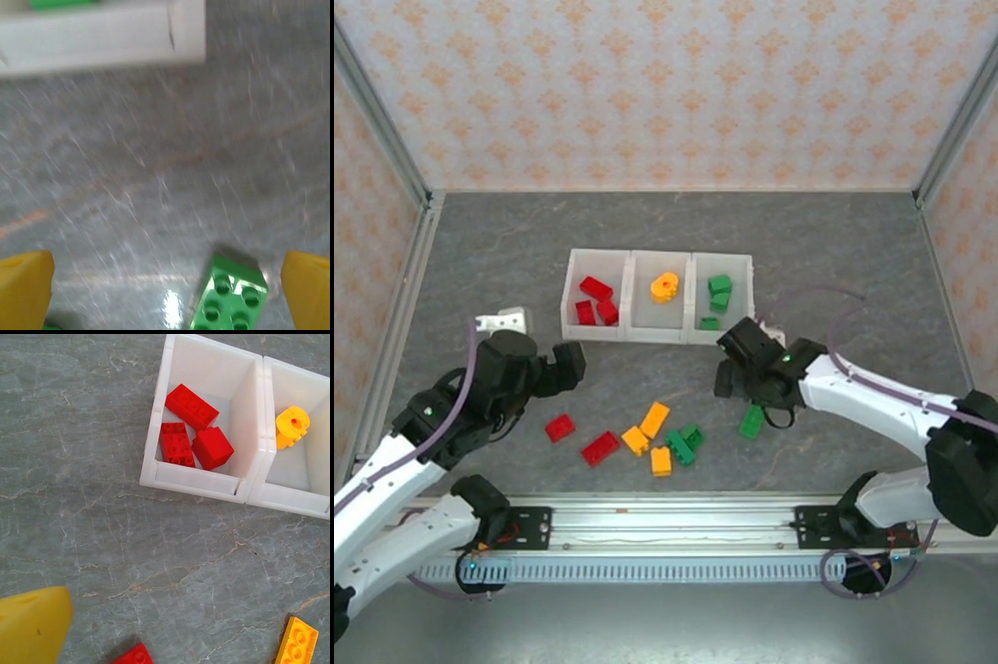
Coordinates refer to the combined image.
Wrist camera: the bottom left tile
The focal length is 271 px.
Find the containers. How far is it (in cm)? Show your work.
Location: (197, 482)
Edges: (152, 407), (264, 427)
Apparent span = √((264 - 152)² + (427 - 407)²) = 114 px
Real span ≈ 11.8 cm
Distance = focal length · real span / apparent span = 271 · 11.8 / 114 = 28.1 cm
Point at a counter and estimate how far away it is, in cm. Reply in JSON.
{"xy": [80, 506], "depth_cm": 28.3}
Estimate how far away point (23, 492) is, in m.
0.272
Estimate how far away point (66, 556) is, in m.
0.261
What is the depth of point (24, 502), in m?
0.269
